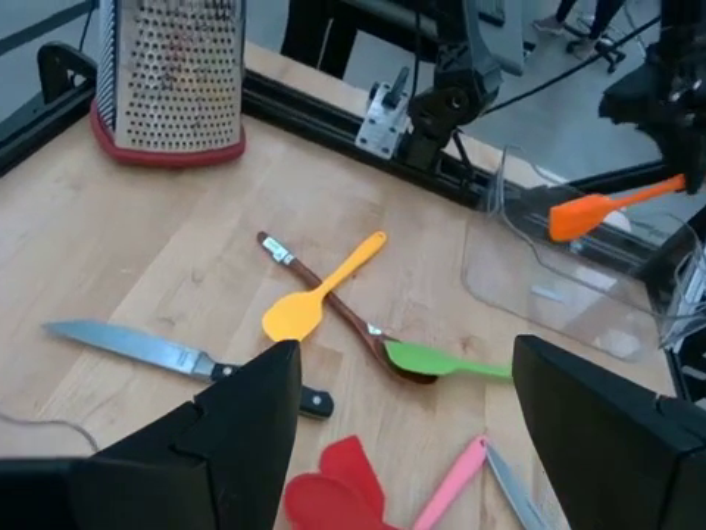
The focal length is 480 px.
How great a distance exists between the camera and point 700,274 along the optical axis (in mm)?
547

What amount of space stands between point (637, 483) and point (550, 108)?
3573mm

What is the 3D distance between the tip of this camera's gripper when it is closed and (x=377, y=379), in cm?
31.8

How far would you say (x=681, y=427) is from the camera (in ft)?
0.204

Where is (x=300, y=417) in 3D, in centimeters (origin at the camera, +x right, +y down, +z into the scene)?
(-4.1, 12.0, 37.3)

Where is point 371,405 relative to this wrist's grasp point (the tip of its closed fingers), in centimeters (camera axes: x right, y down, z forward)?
(0.4, 9.8, 28.8)

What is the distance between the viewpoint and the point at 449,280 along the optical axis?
0.524m

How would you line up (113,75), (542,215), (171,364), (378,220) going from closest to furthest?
(171,364) < (113,75) < (378,220) < (542,215)

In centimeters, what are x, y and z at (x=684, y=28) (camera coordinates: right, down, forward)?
(27.2, -19.3, 38.3)

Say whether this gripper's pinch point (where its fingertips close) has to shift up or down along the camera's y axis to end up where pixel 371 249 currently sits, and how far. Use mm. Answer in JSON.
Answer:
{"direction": "up", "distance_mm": 36}

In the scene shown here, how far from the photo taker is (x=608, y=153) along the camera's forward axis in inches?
118.68

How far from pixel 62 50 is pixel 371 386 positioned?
486mm

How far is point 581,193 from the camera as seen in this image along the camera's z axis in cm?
57.5

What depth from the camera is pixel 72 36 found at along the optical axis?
2103 millimetres

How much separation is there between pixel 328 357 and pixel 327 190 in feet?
0.723

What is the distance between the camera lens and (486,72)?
20.62 inches

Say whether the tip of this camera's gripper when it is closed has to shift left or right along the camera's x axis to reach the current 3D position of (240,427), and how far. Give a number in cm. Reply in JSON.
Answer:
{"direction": "left", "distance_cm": 2.8}

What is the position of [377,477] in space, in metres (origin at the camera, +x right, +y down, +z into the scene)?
(0.019, 0.162, 0.360)

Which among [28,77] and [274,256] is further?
[28,77]

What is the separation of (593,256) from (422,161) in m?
0.266

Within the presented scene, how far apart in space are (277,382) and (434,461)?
0.337 meters

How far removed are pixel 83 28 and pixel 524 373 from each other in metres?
2.645

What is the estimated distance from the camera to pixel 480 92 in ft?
1.710

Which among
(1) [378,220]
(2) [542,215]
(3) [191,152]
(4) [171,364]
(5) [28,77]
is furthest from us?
(5) [28,77]

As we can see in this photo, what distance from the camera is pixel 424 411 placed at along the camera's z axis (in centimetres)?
40.9

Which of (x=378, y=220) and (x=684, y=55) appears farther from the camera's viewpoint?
(x=378, y=220)

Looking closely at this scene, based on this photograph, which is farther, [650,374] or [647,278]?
[647,278]
